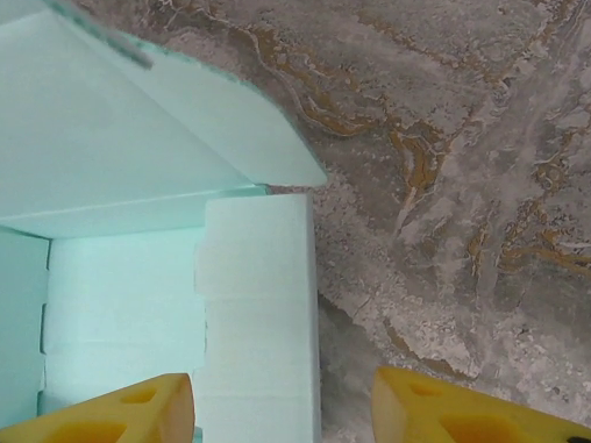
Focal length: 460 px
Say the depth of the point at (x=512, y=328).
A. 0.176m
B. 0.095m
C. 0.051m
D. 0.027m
A

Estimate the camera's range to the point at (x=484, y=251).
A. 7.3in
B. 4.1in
A

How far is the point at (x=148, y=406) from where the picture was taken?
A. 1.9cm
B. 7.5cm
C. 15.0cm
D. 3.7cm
B

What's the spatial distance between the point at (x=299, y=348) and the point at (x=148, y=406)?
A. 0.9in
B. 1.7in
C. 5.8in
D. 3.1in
D

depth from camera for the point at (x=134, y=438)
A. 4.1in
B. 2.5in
B

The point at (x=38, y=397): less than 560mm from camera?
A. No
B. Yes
B

